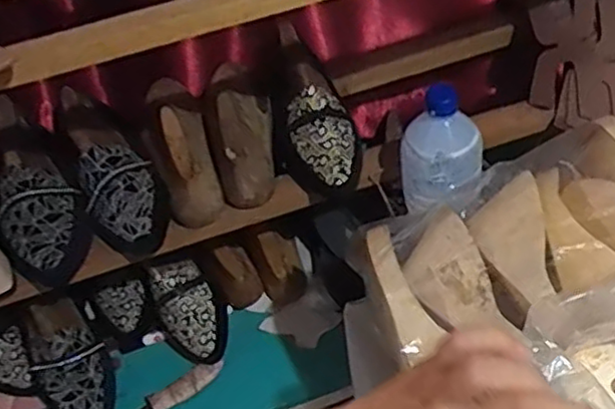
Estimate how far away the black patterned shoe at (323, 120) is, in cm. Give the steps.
Edge pixels: (293, 26), (307, 192)
Physical span across the line of sight ≈ 18.9 cm
Span in pixels = √((307 − 293)² + (192 − 26)²) = 167 px
Focal length ≈ 680 px
Depth = focal length × physical span ÷ span in pixels = 680 × 18.9 ÷ 167 = 77.0 cm
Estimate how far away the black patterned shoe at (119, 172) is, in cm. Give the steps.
Edge pixels: (74, 88), (132, 258)
Physical span across the line of sight ≈ 19.3 cm
Span in pixels = √((132 − 74)² + (258 − 88)²) = 180 px
Depth = focal length × physical span ÷ span in pixels = 680 × 19.3 ÷ 180 = 72.9 cm
